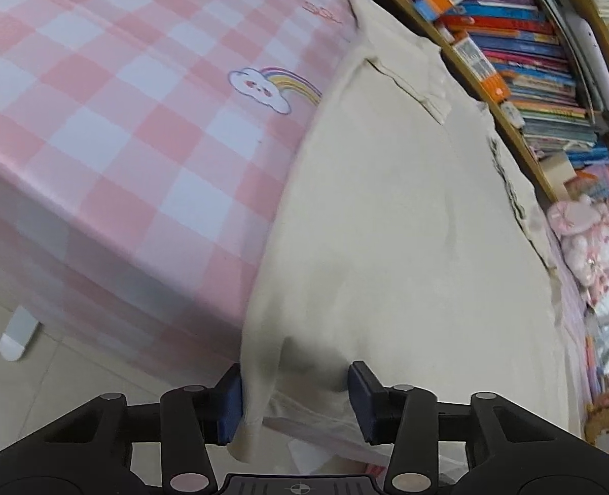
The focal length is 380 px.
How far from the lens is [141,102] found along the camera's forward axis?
5.82 inches

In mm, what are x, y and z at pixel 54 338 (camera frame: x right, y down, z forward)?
(-520, 176, 647)

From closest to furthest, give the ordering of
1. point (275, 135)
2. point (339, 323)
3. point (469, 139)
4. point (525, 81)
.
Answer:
point (339, 323)
point (275, 135)
point (469, 139)
point (525, 81)

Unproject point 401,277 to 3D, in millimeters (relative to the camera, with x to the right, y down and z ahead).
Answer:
(55, 17, 212)

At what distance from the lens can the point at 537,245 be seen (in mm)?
501

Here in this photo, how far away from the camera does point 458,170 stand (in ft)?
1.232

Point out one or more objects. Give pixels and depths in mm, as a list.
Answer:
- bookshelf [534, 58]: 567 mm
- pink checked table [108, 98]: 137 mm

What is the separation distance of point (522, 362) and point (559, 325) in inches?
8.91

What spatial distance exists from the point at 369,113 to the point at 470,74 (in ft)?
1.438

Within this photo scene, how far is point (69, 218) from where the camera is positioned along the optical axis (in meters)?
0.111

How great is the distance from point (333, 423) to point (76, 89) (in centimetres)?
17.8

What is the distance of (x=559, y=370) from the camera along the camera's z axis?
0.395 m

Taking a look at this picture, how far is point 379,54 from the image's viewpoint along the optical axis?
1.246 ft

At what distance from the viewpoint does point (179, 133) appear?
15.5 centimetres

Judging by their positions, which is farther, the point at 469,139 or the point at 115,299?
the point at 469,139

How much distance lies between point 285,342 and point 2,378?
740 millimetres

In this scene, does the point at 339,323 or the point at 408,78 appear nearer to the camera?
the point at 339,323

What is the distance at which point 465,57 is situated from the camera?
0.568m
